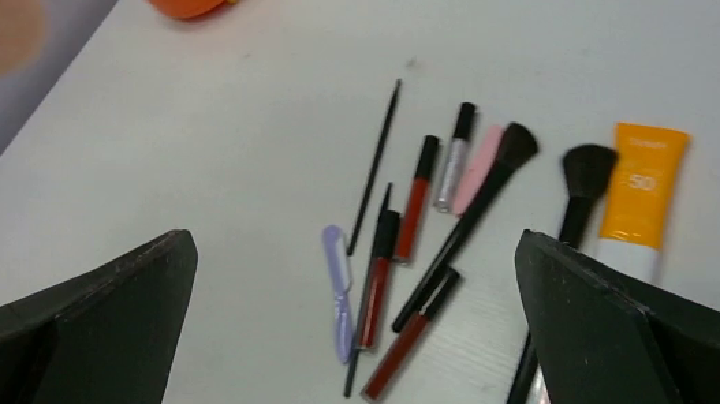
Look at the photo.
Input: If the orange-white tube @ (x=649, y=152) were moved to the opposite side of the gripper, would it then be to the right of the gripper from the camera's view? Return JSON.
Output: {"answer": "no"}
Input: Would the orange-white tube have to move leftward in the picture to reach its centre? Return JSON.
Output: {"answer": "yes"}
